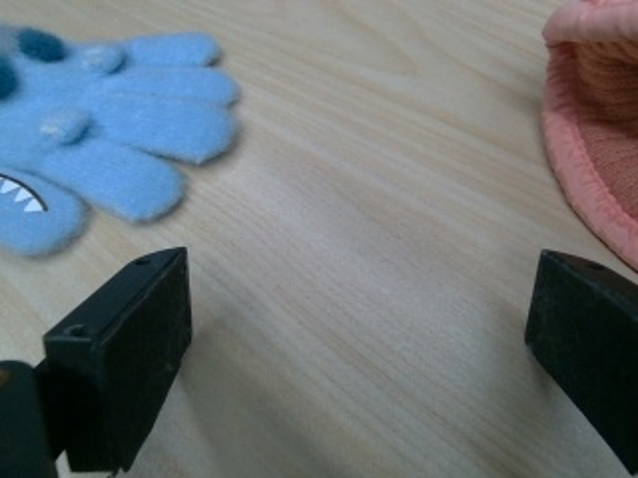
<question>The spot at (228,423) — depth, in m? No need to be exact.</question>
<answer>0.10</answer>
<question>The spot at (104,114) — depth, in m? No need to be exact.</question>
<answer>0.13</answer>
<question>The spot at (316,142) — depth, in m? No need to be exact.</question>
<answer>0.13</answer>
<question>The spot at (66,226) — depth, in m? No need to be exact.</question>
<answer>0.12</answer>
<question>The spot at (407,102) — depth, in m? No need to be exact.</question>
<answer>0.14</answer>
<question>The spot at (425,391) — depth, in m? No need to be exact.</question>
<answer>0.10</answer>
